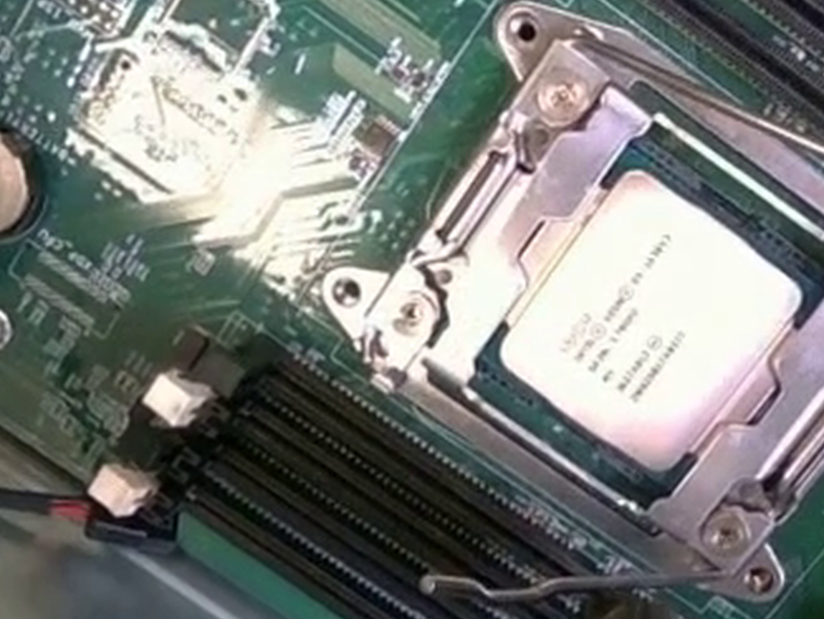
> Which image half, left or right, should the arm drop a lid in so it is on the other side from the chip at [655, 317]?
left
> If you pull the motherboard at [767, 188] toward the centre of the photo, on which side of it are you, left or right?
left
